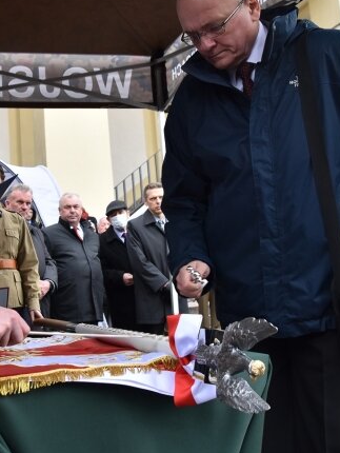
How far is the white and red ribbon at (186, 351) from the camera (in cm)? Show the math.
Edge pixels: (187, 313), (194, 405)
Physical span ≈ 20.7 cm
Apparent span = √((194 - 187)² + (405 - 313)²) = 92 px
Focal length ≈ 680 px
Distance from the camera = focal length · physical span / apparent span = 680 · 20.7 / 92 = 153.0 cm
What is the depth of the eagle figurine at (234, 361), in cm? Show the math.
Edge pixels: (246, 318), (246, 413)
Physical span ≈ 20.6 cm
Apparent span = 413 - 318 = 95 px
Distance from the camera = focal length · physical span / apparent span = 680 · 20.6 / 95 = 147.5 cm
